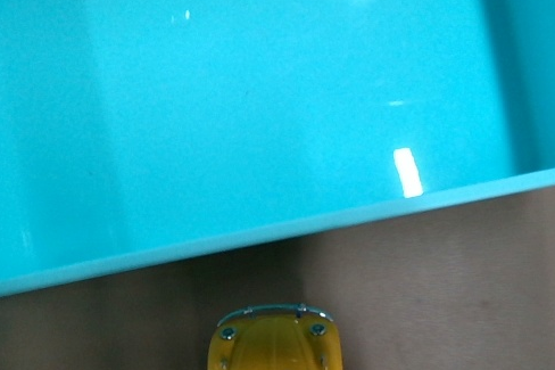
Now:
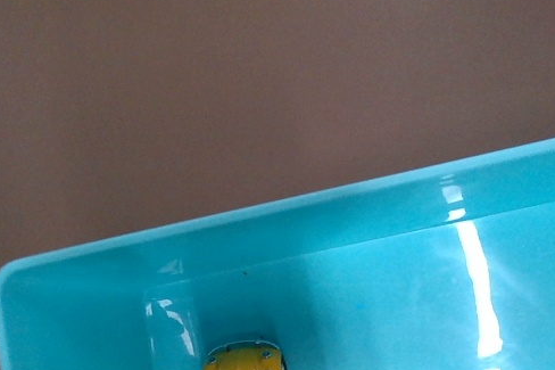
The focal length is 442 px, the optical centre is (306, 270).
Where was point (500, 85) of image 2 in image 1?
out of view
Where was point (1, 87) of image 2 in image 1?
out of view
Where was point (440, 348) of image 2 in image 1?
out of view
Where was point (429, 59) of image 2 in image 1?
out of view
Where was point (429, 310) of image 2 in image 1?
out of view
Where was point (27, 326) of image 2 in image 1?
out of view
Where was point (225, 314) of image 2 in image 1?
out of view
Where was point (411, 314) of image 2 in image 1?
out of view
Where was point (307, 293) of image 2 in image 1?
out of view
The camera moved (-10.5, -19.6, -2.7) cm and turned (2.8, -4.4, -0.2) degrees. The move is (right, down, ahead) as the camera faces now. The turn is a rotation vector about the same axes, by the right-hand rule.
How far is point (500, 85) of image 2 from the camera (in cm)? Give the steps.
Same point in image 1: out of view, so can't triangulate
Estimated depth ~ 24.2 cm
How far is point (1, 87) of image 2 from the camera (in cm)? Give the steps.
Same point in image 1: out of view, so can't triangulate
Estimated depth ~ 27.9 cm
